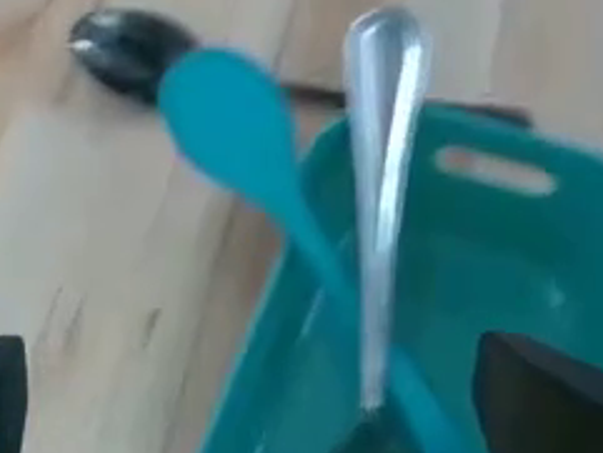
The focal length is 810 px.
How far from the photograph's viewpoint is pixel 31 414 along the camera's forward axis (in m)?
0.262

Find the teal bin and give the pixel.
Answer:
(484,324)

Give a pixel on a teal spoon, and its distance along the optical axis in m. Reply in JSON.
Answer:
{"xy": [258, 171], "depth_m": 0.237}

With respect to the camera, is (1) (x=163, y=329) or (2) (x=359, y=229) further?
(1) (x=163, y=329)

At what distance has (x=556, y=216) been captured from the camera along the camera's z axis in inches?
9.97

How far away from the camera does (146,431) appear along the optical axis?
0.852ft

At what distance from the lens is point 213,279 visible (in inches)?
11.06

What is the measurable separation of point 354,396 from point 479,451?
0.040m

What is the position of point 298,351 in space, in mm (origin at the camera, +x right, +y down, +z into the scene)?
(-2, 40, 261)

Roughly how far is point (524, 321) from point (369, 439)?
65mm

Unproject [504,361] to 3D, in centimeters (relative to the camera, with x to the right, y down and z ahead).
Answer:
(2.5, 1.7, 10.4)

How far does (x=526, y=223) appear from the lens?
26.2cm

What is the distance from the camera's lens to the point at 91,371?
26.8cm

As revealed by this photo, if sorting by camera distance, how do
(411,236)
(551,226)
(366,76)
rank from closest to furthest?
(366,76) < (551,226) < (411,236)

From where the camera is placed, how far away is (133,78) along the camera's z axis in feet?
0.972

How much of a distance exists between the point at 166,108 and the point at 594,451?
0.187 m

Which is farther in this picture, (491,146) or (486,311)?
(486,311)

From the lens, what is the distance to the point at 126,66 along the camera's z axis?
29.6cm

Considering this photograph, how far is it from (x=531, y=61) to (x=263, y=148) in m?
0.127

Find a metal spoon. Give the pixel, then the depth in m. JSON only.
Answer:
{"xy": [371, 314], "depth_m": 0.232}
